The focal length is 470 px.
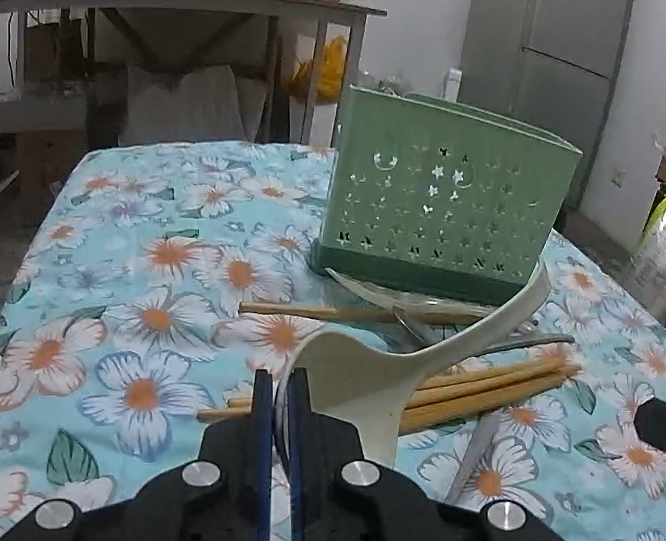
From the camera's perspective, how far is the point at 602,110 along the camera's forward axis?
201.1 centimetres

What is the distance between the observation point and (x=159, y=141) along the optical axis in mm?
1428

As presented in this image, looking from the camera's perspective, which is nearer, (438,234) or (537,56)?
(438,234)

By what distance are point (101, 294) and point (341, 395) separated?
20.0 centimetres

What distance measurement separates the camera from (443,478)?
0.210 meters

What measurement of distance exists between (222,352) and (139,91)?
4.506ft

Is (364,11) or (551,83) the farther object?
(551,83)

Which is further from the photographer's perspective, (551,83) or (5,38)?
(551,83)

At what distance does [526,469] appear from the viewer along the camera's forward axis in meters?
0.220

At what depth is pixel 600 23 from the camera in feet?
5.755

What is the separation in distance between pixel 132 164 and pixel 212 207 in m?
0.159

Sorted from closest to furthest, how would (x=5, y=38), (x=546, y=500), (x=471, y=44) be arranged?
(x=546, y=500) < (x=5, y=38) < (x=471, y=44)

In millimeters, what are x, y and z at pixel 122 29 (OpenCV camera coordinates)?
(-879, -1045, 1676)

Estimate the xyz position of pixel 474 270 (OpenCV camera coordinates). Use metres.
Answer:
(0.114, 0.000, 0.363)

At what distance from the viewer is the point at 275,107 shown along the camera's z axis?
189.1 cm

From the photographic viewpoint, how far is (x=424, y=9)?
2184 millimetres

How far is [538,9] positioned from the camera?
5.536 ft

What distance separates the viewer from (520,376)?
11.05 inches

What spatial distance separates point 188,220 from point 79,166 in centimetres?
23.9

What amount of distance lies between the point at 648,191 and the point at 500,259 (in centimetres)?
212.2

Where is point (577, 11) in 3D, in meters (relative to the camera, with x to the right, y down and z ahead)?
(1.159, -1.170, 1.707)

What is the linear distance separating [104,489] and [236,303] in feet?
0.500

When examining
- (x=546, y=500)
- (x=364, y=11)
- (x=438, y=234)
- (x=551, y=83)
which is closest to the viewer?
(x=546, y=500)
